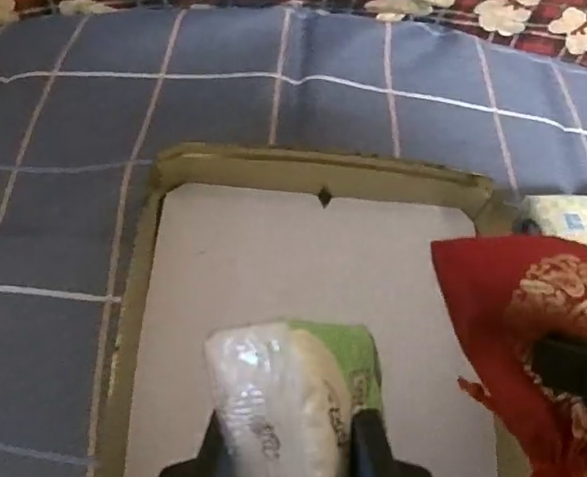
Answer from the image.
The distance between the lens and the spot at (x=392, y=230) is 12 in.
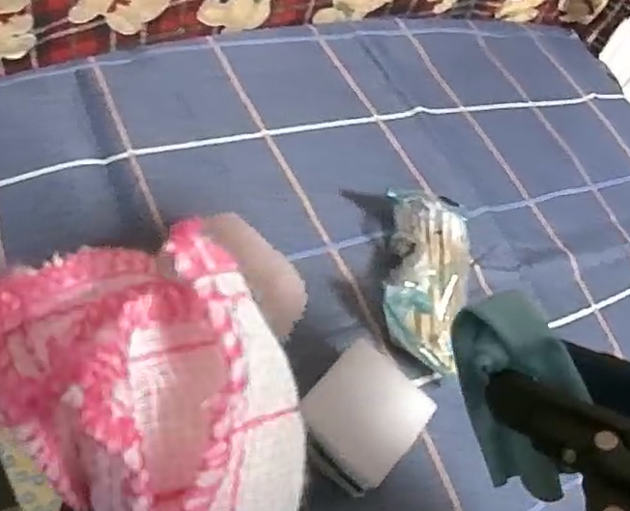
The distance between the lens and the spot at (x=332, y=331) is 12 in.
